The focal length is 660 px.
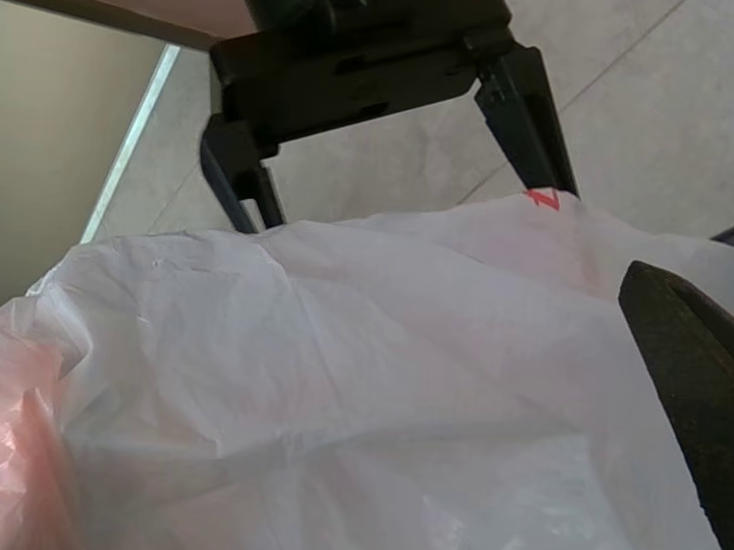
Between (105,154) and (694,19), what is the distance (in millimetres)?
785

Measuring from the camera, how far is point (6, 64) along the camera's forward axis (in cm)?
77.3

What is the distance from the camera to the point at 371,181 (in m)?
0.737

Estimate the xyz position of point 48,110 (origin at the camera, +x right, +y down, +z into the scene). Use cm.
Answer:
(-42.7, -22.0, 85.8)

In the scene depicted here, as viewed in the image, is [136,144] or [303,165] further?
[136,144]

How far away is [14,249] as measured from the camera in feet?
3.298

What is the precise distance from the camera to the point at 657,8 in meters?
0.552

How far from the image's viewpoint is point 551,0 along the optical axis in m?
0.608

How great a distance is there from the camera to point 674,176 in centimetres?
54.9

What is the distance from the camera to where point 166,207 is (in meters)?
0.947

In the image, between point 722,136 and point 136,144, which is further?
point 136,144

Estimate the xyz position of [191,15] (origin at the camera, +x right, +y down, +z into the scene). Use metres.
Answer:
(-0.189, -0.276, 0.700)

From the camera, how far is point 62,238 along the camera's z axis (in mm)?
1054

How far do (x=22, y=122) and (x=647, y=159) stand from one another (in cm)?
75.4

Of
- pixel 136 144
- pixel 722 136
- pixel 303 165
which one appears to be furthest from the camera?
pixel 136 144

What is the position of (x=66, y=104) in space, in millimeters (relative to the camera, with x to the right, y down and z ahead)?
(-405, -229, 866)

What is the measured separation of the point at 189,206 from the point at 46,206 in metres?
0.249

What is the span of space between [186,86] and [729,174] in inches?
26.79

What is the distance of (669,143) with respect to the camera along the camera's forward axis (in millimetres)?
550

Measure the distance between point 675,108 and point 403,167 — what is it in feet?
0.877

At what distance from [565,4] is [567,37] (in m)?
0.029

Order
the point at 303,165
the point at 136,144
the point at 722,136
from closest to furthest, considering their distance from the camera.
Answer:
the point at 722,136 → the point at 303,165 → the point at 136,144
